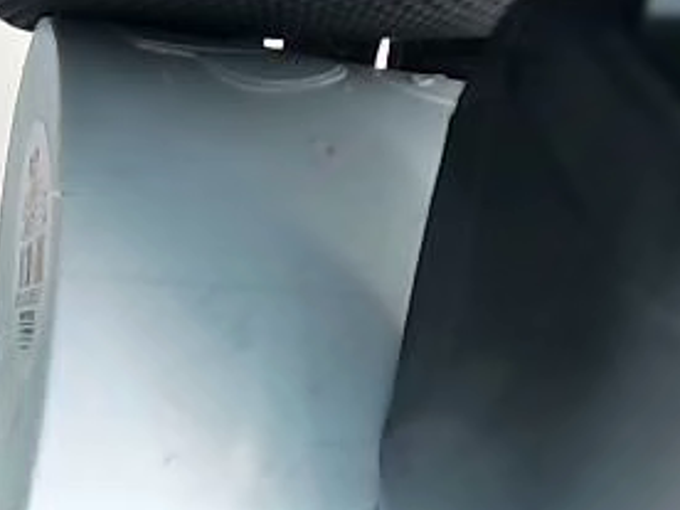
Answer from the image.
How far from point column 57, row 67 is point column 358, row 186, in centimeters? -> 3.5 centimeters
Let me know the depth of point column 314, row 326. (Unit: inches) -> 2.9 inches
